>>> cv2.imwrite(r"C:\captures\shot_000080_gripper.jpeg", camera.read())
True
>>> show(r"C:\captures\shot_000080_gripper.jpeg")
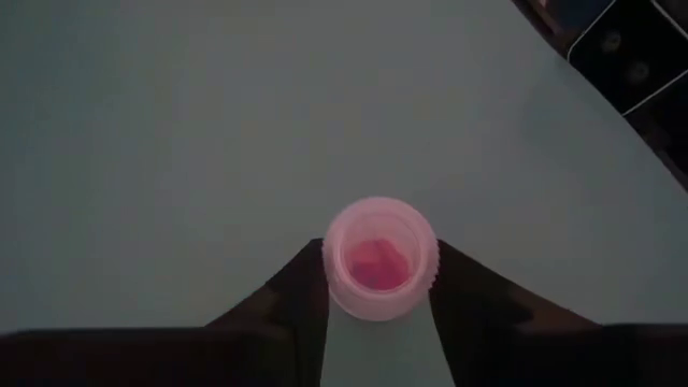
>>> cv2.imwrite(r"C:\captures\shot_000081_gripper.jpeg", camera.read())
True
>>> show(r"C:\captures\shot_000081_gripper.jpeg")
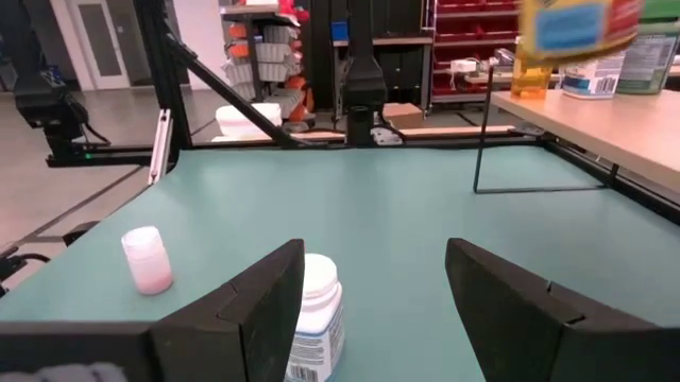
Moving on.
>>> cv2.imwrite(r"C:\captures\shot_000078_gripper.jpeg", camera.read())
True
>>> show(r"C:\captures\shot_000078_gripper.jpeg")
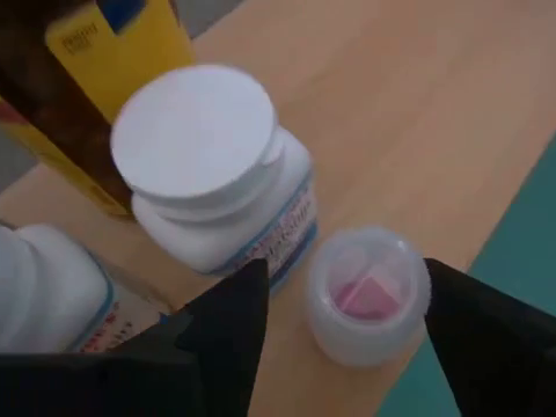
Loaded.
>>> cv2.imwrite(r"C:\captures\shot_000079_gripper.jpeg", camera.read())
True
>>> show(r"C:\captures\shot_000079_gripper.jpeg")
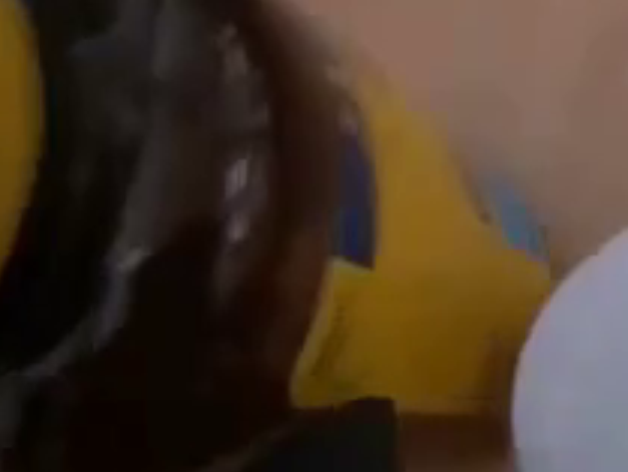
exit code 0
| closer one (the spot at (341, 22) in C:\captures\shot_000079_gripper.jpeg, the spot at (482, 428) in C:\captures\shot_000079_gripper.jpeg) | The spot at (482, 428) in C:\captures\shot_000079_gripper.jpeg. |
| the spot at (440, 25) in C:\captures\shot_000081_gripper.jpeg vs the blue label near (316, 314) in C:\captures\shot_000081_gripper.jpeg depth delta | 342.7 cm. |
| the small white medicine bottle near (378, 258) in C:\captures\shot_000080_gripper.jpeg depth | 10.8 cm. |
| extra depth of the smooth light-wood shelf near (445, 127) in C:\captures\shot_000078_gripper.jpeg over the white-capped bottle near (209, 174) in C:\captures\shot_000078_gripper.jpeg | 9.9 cm. |
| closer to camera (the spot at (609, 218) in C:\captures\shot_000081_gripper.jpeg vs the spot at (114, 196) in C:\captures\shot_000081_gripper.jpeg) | The spot at (609, 218) in C:\captures\shot_000081_gripper.jpeg. |
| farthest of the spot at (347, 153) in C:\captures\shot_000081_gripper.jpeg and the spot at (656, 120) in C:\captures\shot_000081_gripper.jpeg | The spot at (347, 153) in C:\captures\shot_000081_gripper.jpeg. |
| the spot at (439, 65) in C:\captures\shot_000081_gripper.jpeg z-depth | 366.2 cm. |
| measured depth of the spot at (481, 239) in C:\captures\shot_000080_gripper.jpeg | 16.4 cm. |
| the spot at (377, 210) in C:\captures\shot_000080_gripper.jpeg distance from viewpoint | 10.6 cm. |
